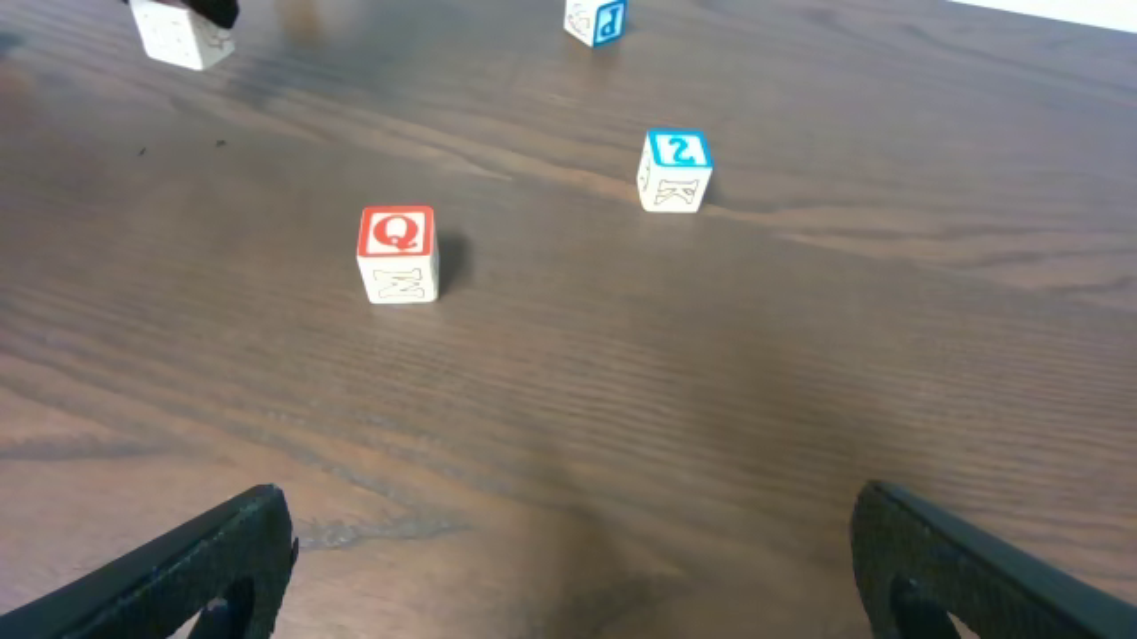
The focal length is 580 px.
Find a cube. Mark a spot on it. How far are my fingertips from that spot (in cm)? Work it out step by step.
Where the fingertips would meet: at (561, 528), depth ≈ 9.5 cm
Cube: at (397, 254), depth ≈ 23.4 cm
Forward = object depth − fingertip depth = 23.4 − 9.5 = 13.9 cm
Right of the fingertips ≈ -6.7 cm
Down from the fingertips ≈ -6.0 cm
Straight-line distance = √(forward² + right² + down²) = √(13.9² + (-6.7)² + (-6.0)²) = 16.6 cm
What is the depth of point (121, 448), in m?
0.208
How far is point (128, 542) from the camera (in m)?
0.190
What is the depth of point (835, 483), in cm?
22.3
